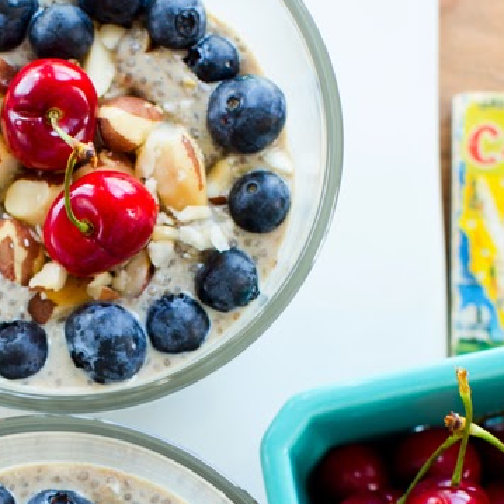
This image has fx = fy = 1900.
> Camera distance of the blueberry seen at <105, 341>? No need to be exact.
Approx. 422 mm
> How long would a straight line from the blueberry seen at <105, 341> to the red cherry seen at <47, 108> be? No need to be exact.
Approx. 53 mm
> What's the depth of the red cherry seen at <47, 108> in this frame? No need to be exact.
Approx. 418 mm
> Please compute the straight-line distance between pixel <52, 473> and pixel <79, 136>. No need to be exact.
Approx. 77 mm
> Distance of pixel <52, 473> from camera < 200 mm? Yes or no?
No
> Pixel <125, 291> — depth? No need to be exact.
Approx. 434 mm
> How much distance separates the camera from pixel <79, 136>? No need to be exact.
Approx. 422 mm
